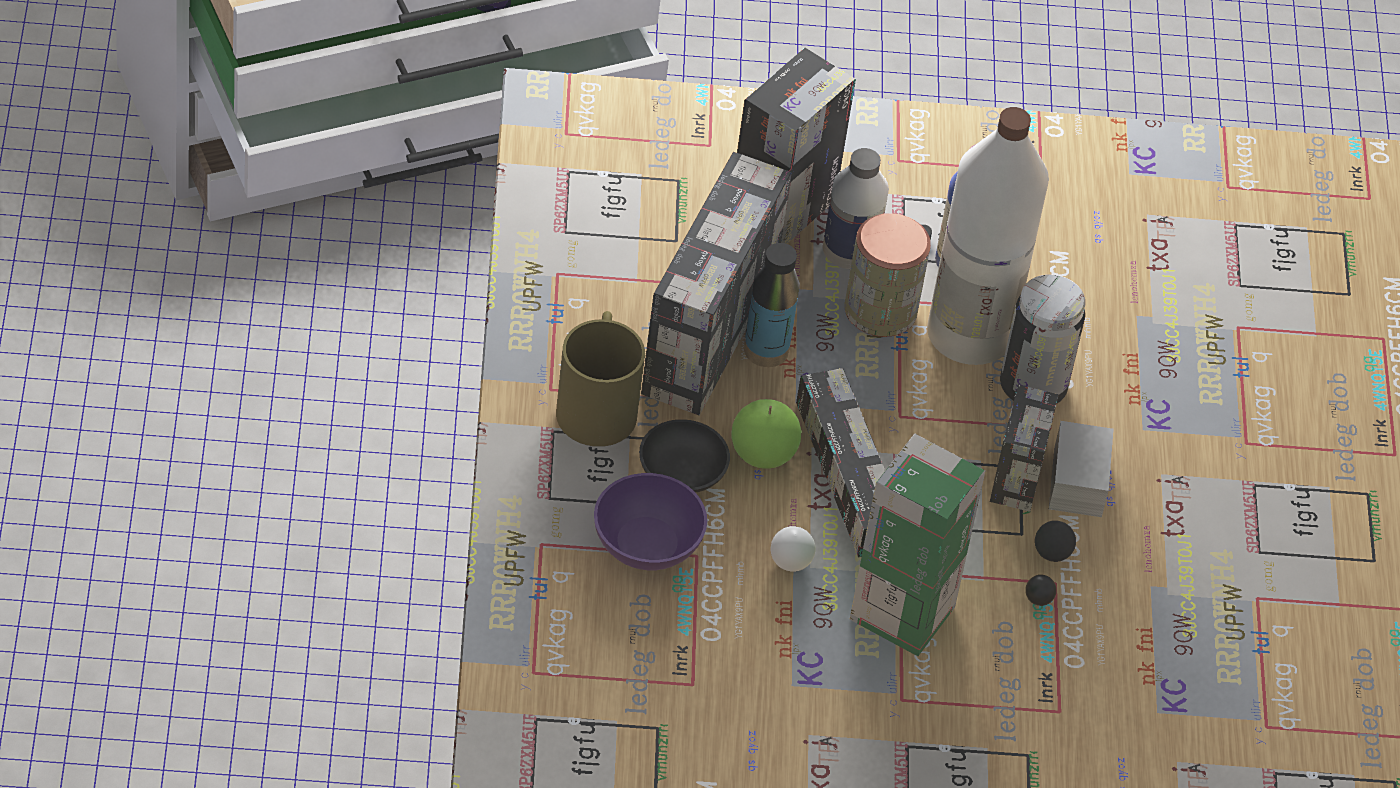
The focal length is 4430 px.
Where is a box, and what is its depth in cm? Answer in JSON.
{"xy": [1023, 448], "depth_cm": 423.1}
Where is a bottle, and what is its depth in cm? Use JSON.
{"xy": [988, 243], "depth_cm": 427.6}
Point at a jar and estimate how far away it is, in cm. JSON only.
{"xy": [1044, 336], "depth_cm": 429.4}
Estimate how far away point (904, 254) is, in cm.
435.1
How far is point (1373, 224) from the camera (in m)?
4.587
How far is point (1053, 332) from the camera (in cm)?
429.3
